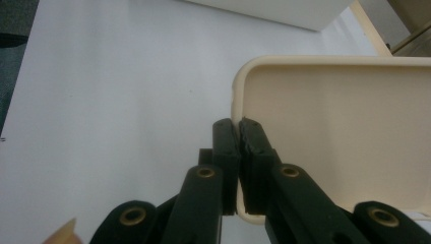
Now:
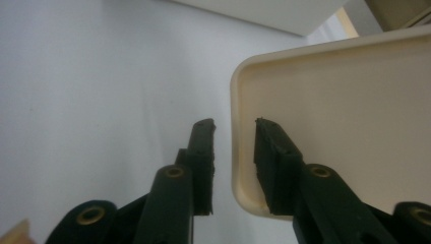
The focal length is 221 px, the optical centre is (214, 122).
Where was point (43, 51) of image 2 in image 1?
[78, 46]
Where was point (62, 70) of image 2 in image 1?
[94, 62]
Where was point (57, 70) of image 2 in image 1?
[90, 62]
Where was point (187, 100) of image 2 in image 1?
[205, 89]
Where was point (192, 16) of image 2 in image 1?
[209, 14]
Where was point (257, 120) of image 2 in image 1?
moved
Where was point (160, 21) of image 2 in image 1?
[179, 19]
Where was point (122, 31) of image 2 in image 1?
[146, 28]
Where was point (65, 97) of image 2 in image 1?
[97, 85]
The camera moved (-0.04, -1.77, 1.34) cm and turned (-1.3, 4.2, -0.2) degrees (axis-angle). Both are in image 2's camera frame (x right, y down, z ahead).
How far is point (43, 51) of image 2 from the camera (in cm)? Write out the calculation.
Same point in image 1: (78, 46)
Lens distortion: small
Corrected for the turn = (78, 46) rotated by (1.3, -4.2, 0.2) degrees = (54, 36)
Shift in y = 36 − 51 = -15 px
Pixels from centre = 36 − 122 = -86 px
Depth = (focal length × move down − pixels from centre × move ahead) ÷ shift = (221 × (-1.77) − (-86) × 1.34) ÷ (-15) = (-391.17 − (-115.24)) ÷ (-15) = -275.93 ÷ (-15) = 18.4 cm
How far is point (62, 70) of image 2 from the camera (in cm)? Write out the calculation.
Same point in image 1: (94, 62)
Lens distortion: small
Corrected for the turn = (94, 62) rotated by (1.3, -4.2, 0.2) degrees = (71, 53)
Shift in y = 53 − 70 = -17 px
Pixels from centre = 53 − 122 = -69 px
Depth = (focal length × move down − pixels from centre × move ahead) ÷ shift = (221 × (-1.77) − (-69) × 1.34) ÷ (-17) = (-391.17 − (-92.46)) ÷ (-17) = -298.71 ÷ (-17) = 17.6 cm
